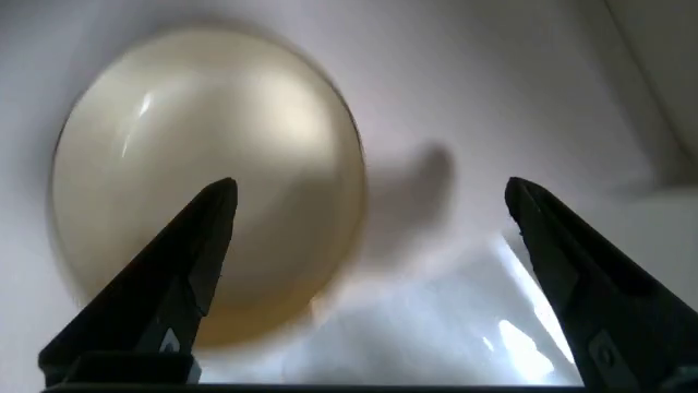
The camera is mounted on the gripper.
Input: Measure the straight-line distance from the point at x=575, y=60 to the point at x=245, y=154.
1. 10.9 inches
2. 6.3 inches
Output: 2
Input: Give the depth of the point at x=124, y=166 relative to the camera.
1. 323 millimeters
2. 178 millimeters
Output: 2
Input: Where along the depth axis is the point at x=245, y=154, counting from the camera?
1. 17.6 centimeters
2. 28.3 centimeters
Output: 1
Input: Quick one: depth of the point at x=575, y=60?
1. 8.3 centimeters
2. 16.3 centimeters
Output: 2
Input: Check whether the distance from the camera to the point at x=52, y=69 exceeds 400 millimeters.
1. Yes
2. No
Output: 2
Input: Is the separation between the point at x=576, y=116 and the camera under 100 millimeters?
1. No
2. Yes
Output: 1
